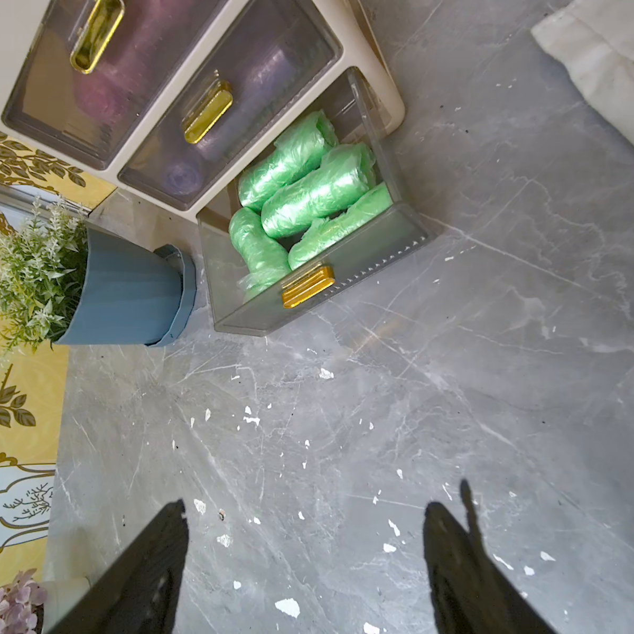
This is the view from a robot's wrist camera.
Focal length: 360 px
Q1. Scanning the photo bottom row first and moving up, which gets encountered earlier, the green roll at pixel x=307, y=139 or the gold handle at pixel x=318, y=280?
A1. the gold handle

Q2. If you slide a sheet of paper up over the printed photo from its bottom edge, which of the gold handle or the green roll gets hidden first?
A2. the gold handle

